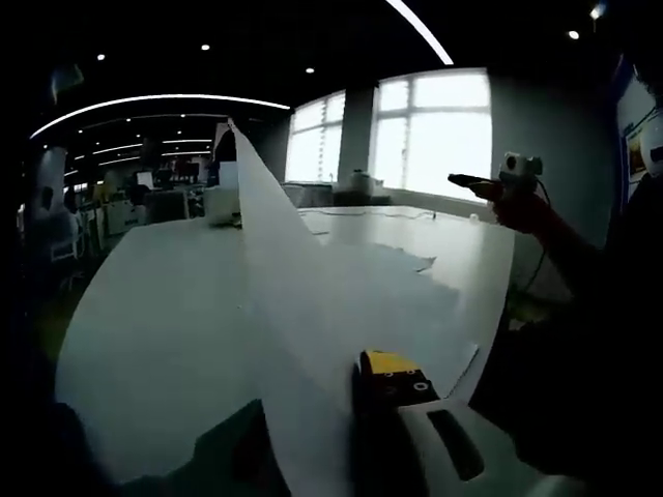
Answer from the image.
Measure the spot at pixel (251, 312) to the spot at pixel (502, 96), straight line. Answer in m.
Answer:
about 2.87m
Which one is farther, camera-wise: the spot at pixel (334, 121) or the spot at pixel (281, 172)?
Answer:
the spot at pixel (281, 172)
What's the as-the-crow-flies distance from the spot at pixel (384, 321) to the spot at pixel (428, 156) (m)?
Answer:
about 2.60m
